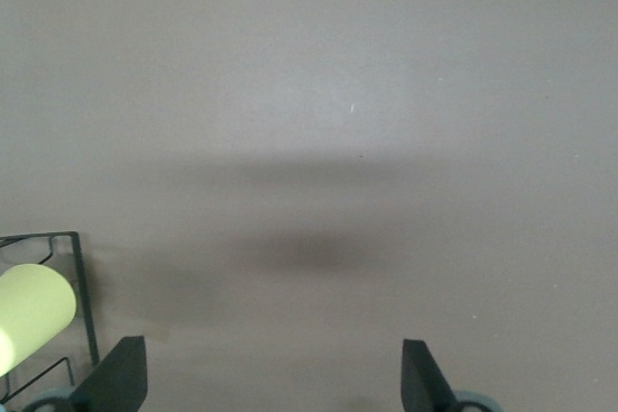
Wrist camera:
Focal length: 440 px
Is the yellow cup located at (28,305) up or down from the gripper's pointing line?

down

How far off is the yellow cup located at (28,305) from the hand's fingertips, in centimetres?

30.2

